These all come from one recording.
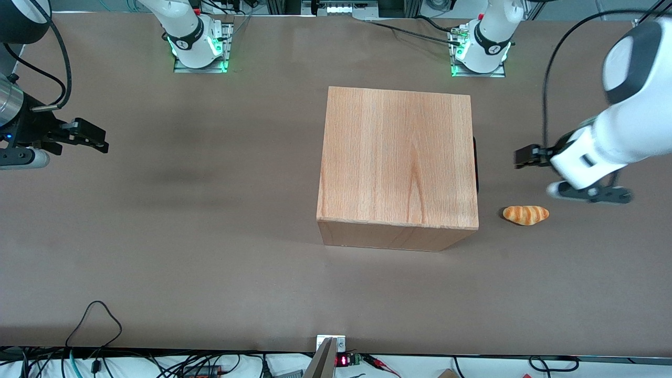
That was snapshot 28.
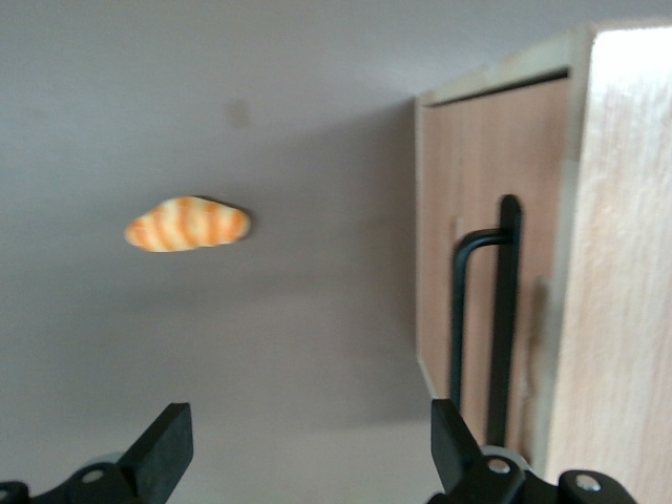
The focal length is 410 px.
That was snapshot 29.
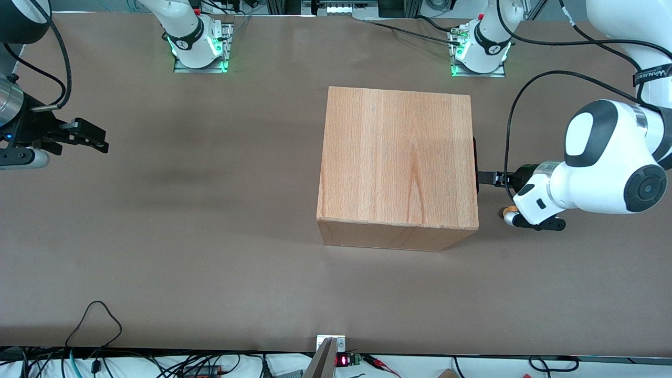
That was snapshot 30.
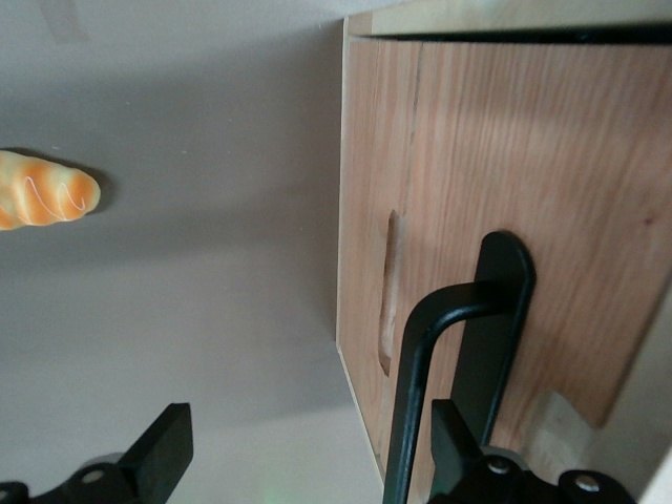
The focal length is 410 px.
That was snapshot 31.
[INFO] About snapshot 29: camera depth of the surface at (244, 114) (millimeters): 462
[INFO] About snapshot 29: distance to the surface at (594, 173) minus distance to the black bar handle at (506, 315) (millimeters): -82
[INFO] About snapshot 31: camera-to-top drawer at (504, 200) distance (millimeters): 143
